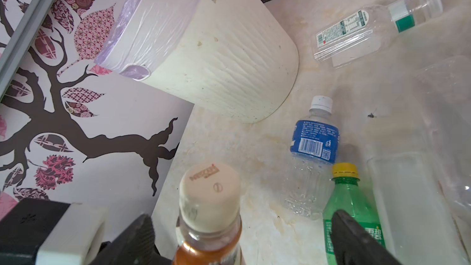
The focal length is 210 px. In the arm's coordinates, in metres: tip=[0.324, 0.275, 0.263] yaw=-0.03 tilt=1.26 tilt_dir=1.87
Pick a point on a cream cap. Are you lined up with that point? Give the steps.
Cream cap: at (209, 194)
Where the gripper would land if it went straight down: (397, 253)
Offset right in the picture ≈ -0.021 m
Offset up in the picture ≈ 0.015 m
Picture right, in the arm's axes = (cos(yaw), sin(yaw)) = (cos(-0.03), sin(-0.03)) = (1.000, -0.030)
Picture up, in the arm's axes = (-sin(yaw), cos(yaw)) = (0.030, 1.000)
Move = offset right × picture right + offset up × picture up = -0.021 × (1.000, -0.030) + 0.015 × (0.030, 1.000) = (-0.021, 0.016) m
Target = tip + move = (0.324, 0.275) + (-0.021, 0.016) = (0.303, 0.291) m
Distance to move = √((-0.021)² + 0.016²) = 0.026 m
Lined up (within 0.02 m)? 0.026 ≥ 0.02, so no
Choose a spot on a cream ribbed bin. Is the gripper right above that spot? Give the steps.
Cream ribbed bin: at (219, 63)
Where the gripper would land if it went straight down: (397, 253)
Offset right in the picture ≈ -0.104 m
Offset up in the picture ≈ 0.223 m
Picture right, in the arm's axes = (cos(yaw), sin(yaw)) = (cos(-0.03), sin(-0.03)) = (1.000, -0.030)
Picture up, in the arm's axes = (-sin(yaw), cos(yaw)) = (0.030, 1.000)
Move = offset right × picture right + offset up × picture up = -0.104 × (1.000, -0.030) + 0.223 × (0.030, 1.000) = (-0.097, 0.226) m
Target = tip + move = (0.324, 0.275) + (-0.097, 0.226) = (0.227, 0.501) m
Distance to move = √((-0.097)² + 0.226²) = 0.246 m
Lined up (within 0.02 m)? 0.246 ≥ 0.02, so no
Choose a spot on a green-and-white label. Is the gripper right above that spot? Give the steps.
Green-and-white label: at (345, 28)
Where the gripper would land if it went straight down: (397, 253)
Offset right in the picture ≈ 0.055 m, after correcting for the viewing angle (in raw pixels, the point is left of the landing spot)
Offset up in the picture ≈ 0.260 m
Picture right, in the arm's axes = (cos(yaw), sin(yaw)) = (cos(-0.03), sin(-0.03)) = (1.000, -0.030)
Picture up, in the arm's axes = (-sin(yaw), cos(yaw)) = (0.030, 1.000)
Move = offset right × picture right + offset up × picture up = 0.055 × (1.000, -0.030) + 0.260 × (0.030, 1.000) = (0.063, 0.258) m
Target = tip + move = (0.324, 0.275) + (0.063, 0.258) = (0.387, 0.533) m
Distance to move = √(0.063² + 0.258²) = 0.266 m
Lined up (within 0.02 m)? 0.266 ≥ 0.02, so no
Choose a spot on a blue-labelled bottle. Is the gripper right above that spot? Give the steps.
Blue-labelled bottle: at (312, 145)
Where the gripper would land if it went straight down: (397, 253)
Offset right in the picture ≈ -0.040 m
Offset up in the picture ≈ 0.115 m
Picture right, in the arm's axes = (cos(yaw), sin(yaw)) = (cos(-0.03), sin(-0.03)) = (1.000, -0.030)
Picture up, in the arm's axes = (-sin(yaw), cos(yaw)) = (0.030, 1.000)
Move = offset right × picture right + offset up × picture up = -0.040 × (1.000, -0.030) + 0.115 × (0.030, 1.000) = (-0.037, 0.116) m
Target = tip + move = (0.324, 0.275) + (-0.037, 0.116) = (0.287, 0.391) m
Distance to move = √((-0.037)² + 0.116²) = 0.122 m
Lined up (within 0.02 m)? 0.122 ≥ 0.02, so no
